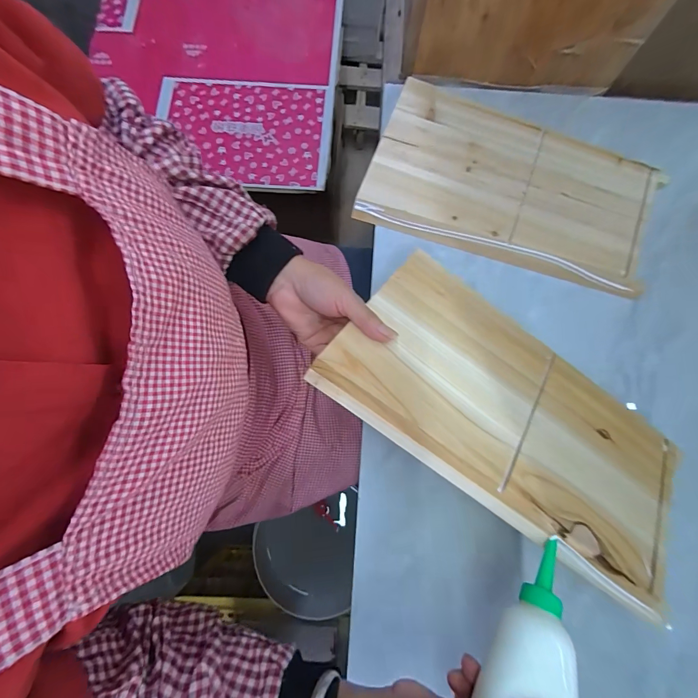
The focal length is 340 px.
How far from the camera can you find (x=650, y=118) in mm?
476

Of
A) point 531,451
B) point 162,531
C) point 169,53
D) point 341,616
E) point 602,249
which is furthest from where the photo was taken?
point 169,53

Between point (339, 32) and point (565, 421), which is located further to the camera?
point (339, 32)

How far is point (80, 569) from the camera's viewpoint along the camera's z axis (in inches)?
6.02

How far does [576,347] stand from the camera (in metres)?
0.427

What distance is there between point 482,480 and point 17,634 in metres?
0.302

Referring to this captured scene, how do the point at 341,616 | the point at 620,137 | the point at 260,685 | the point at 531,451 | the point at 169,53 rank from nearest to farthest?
the point at 260,685
the point at 531,451
the point at 620,137
the point at 341,616
the point at 169,53

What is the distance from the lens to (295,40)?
894 mm

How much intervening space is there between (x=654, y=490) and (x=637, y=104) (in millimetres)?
518

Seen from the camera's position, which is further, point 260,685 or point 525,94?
point 525,94

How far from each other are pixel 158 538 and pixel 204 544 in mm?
908

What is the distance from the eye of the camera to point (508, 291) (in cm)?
44.1

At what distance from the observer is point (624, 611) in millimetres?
370

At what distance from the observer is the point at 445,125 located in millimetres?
463

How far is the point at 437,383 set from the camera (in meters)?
0.333

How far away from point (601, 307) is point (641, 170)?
20.1 cm

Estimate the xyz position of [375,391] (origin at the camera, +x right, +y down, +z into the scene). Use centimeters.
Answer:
(2.4, 4.0, 31.3)

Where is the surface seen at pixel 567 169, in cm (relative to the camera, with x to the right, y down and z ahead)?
(28.8, -23.7, 44.9)

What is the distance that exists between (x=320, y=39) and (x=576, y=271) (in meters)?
0.917

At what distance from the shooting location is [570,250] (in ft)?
1.399

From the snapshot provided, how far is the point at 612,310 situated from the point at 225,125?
0.879m

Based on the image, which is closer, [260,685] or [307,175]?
[260,685]

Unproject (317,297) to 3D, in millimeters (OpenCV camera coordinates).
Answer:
(-30, -50, 330)
